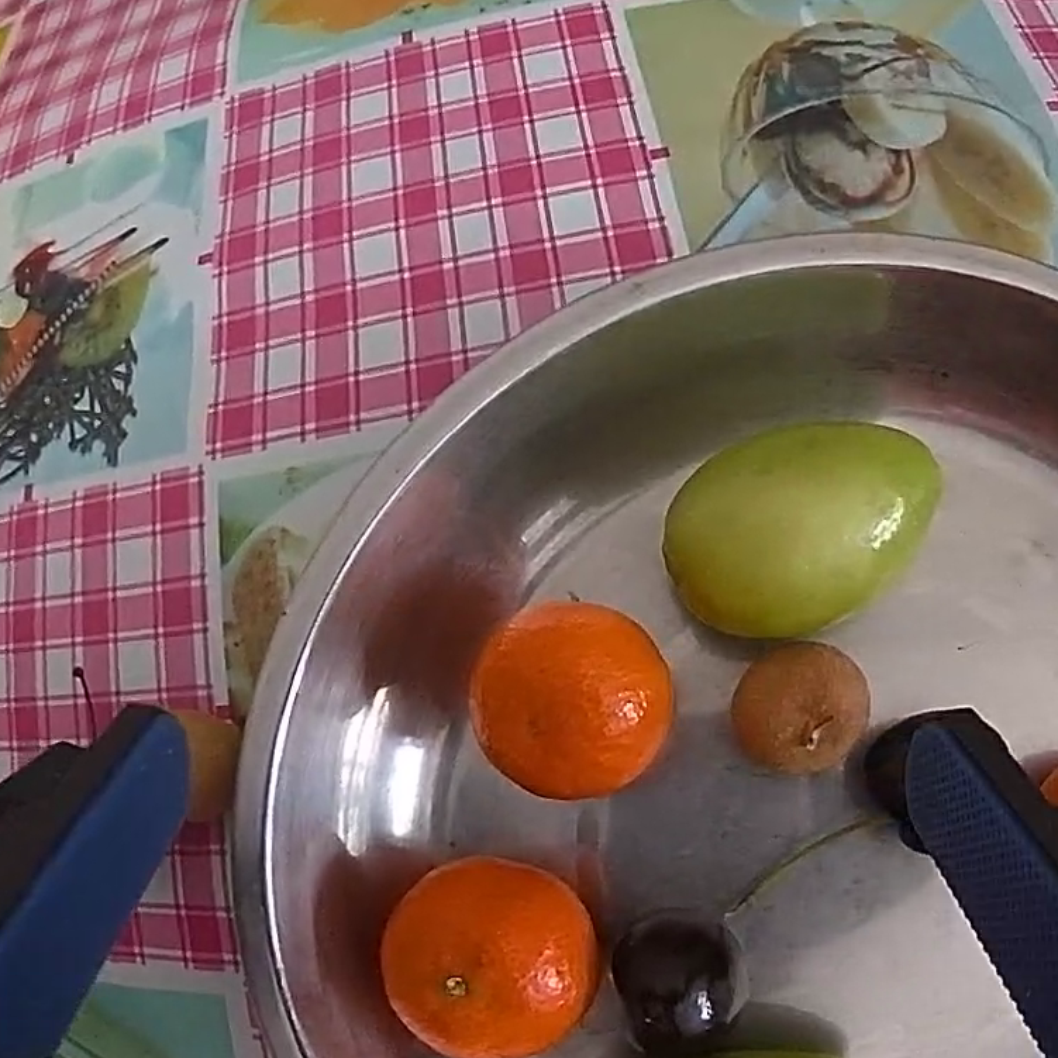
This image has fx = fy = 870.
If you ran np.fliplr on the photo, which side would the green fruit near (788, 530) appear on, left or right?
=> left
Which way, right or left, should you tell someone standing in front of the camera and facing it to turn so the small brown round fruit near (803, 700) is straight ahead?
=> left
